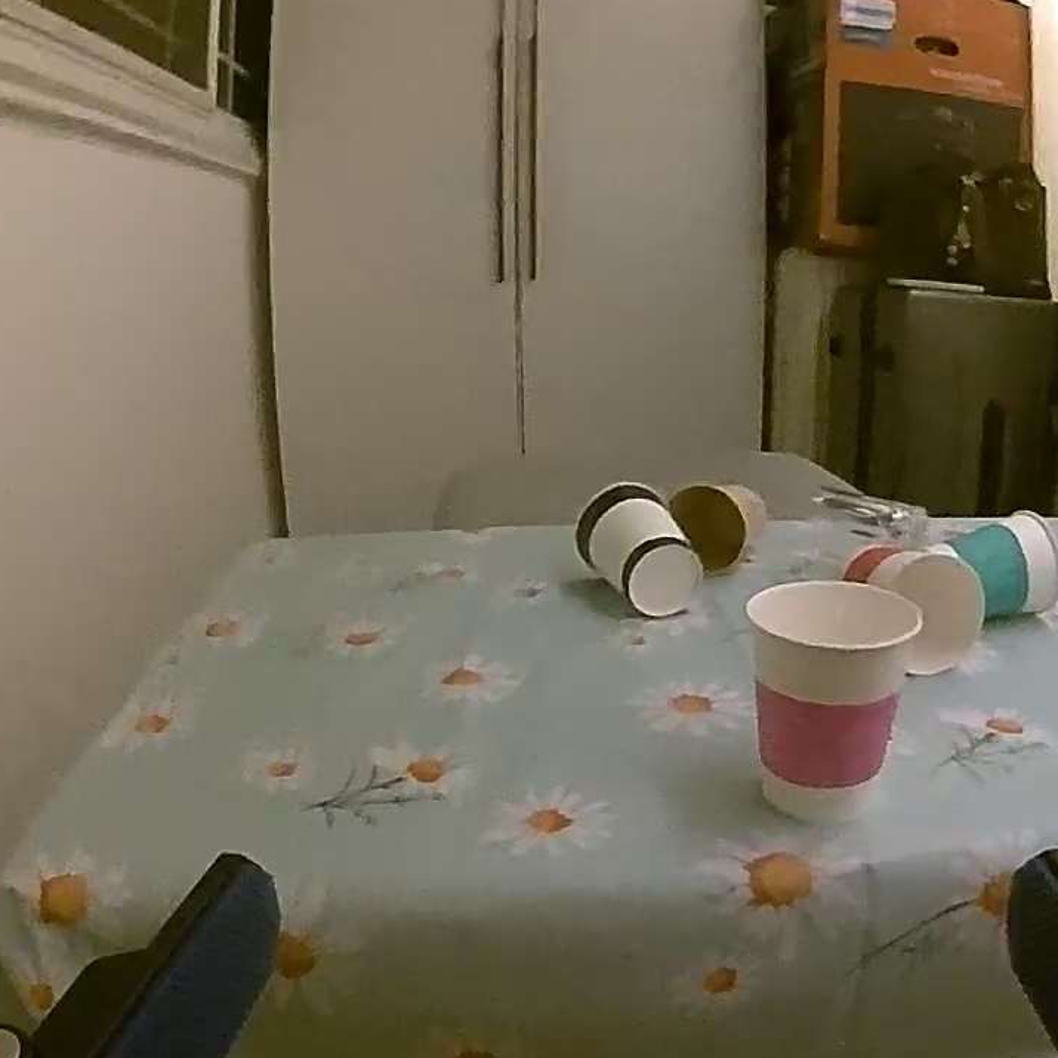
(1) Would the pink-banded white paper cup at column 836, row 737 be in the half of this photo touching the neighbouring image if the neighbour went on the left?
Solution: No.
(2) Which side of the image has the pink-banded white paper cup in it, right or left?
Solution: Right.
